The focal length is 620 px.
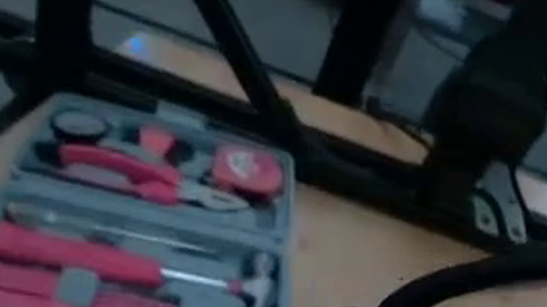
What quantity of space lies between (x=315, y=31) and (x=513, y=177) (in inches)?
111.88

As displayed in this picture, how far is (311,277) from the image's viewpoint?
1.515 ft

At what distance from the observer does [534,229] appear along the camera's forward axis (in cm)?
58.9

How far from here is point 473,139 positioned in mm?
528

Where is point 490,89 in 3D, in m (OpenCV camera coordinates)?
(0.170, -0.050, 0.486)

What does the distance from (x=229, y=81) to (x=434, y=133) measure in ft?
0.777

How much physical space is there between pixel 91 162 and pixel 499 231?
35.4 centimetres

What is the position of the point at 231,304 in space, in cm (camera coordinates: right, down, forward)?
(-2.6, 9.6, 39.0)

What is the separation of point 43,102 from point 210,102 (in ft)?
0.474

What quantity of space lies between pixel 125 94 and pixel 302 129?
0.528 ft

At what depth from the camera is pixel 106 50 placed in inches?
24.47

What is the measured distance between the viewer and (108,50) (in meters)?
0.625

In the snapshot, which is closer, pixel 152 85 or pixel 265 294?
pixel 265 294

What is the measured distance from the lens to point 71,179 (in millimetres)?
451

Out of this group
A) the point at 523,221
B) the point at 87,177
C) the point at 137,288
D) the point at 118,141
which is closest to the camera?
the point at 137,288

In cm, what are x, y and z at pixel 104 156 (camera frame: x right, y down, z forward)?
(-12.6, 0.4, 48.0)

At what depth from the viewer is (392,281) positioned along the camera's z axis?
0.485 m

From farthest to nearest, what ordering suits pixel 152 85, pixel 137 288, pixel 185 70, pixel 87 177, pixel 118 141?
pixel 185 70, pixel 152 85, pixel 118 141, pixel 87 177, pixel 137 288

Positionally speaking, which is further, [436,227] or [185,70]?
[185,70]

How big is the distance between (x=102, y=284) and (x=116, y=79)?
26.7 centimetres

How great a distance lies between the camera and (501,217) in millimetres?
551

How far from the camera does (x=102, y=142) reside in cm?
50.0

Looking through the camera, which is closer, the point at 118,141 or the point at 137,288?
the point at 137,288
